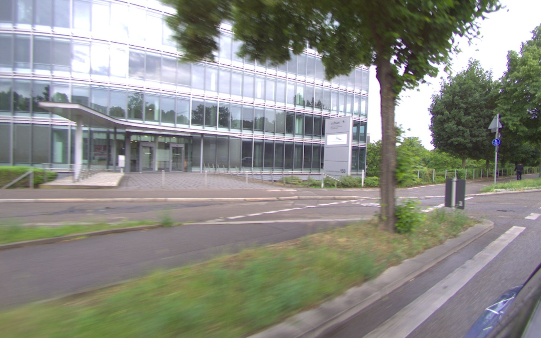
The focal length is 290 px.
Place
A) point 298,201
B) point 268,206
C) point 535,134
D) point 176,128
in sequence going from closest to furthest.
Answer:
point 268,206 < point 298,201 < point 176,128 < point 535,134

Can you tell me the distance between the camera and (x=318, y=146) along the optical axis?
3763 cm

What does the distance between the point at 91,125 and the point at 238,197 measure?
56.6ft

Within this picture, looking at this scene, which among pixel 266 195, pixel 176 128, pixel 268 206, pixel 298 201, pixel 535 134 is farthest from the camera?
pixel 535 134

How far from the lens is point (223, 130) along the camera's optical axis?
27421mm

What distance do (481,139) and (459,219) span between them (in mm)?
27854

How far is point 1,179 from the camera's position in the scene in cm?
1386

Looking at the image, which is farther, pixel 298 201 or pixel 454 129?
pixel 454 129

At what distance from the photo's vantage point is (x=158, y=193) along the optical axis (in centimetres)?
1314

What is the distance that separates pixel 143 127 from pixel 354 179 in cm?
1918

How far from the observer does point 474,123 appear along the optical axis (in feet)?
93.6

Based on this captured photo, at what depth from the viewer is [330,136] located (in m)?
21.7

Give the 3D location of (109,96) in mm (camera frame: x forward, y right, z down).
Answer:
(24972, -14172, -6107)

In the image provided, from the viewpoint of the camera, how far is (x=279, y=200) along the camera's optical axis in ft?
40.9

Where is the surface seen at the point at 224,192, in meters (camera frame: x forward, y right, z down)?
(13.91, -2.25, 1.08)

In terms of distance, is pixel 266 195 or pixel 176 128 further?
pixel 176 128

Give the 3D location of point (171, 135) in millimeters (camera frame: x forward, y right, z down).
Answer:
(27320, -9489, -3090)

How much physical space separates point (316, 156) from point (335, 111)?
6.38m

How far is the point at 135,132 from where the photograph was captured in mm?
25664

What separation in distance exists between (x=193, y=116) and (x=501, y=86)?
94.9ft

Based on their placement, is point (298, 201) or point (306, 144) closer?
point (298, 201)

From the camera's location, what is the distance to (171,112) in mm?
31999

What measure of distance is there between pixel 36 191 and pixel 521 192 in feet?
82.0
